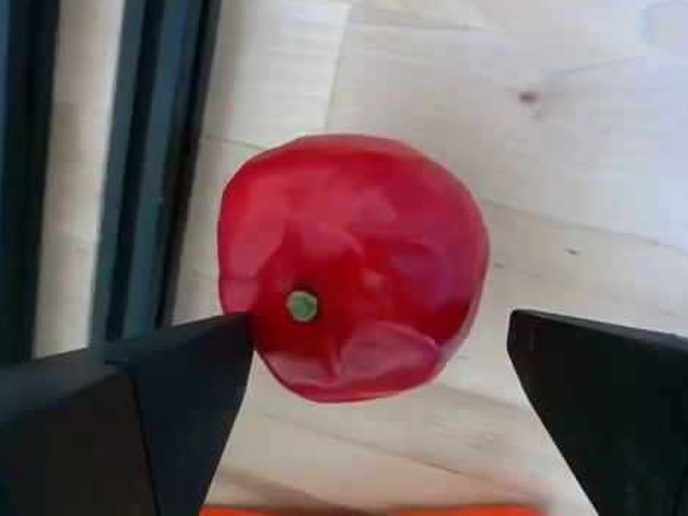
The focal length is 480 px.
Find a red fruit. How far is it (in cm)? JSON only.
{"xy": [352, 238], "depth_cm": 9.1}
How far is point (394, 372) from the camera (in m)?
0.10
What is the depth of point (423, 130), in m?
0.14
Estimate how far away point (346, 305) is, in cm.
9.3
